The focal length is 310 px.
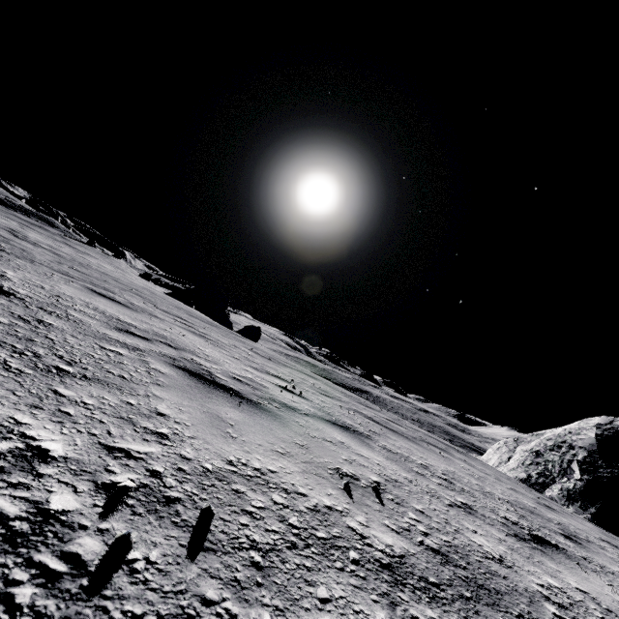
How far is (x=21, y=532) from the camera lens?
0.77 m

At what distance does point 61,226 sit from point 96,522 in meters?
74.9

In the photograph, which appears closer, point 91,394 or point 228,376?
point 91,394

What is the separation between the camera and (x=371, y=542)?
1.46 meters

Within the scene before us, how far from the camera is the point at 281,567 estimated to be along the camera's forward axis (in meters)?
1.04

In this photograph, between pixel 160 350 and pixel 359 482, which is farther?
pixel 160 350

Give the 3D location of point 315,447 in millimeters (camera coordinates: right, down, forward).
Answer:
(51, 1114, 2502)

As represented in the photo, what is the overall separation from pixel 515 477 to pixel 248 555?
48.3 ft

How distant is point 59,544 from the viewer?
0.78 metres

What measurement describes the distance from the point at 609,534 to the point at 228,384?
10190mm

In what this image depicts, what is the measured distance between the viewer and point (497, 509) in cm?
347

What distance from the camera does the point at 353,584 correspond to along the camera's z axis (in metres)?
1.12

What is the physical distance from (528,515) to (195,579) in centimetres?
482

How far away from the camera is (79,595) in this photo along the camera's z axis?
687 millimetres

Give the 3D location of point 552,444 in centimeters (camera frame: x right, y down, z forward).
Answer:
(957, 531, 1218)

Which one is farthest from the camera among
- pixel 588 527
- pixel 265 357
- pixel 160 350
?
pixel 265 357

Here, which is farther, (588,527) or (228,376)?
(588,527)

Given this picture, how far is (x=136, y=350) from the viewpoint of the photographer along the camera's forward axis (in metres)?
2.96

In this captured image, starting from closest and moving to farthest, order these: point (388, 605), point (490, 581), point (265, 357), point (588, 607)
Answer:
point (388, 605)
point (490, 581)
point (588, 607)
point (265, 357)

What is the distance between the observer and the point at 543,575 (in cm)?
204

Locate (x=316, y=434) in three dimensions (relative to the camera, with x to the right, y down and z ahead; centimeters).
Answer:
(7, 117, 290)

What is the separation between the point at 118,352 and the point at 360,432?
9.88ft

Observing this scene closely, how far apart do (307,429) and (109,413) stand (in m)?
1.78
